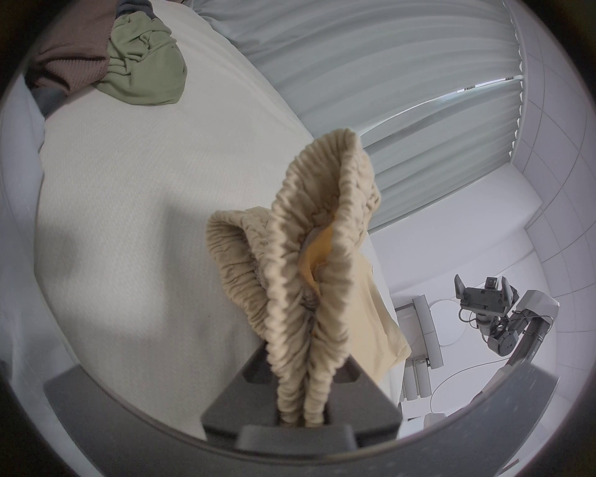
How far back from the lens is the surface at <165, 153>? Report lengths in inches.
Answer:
Roughly 3.1 inches.
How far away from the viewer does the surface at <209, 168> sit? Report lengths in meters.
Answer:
It's 0.110 meters away.
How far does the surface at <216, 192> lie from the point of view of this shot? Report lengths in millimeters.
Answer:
I'd estimate 108 millimeters.
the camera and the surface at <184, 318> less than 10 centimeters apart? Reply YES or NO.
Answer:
YES
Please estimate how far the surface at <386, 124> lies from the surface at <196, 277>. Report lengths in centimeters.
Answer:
About 142.4 centimeters apart.
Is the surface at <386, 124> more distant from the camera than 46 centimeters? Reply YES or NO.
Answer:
YES
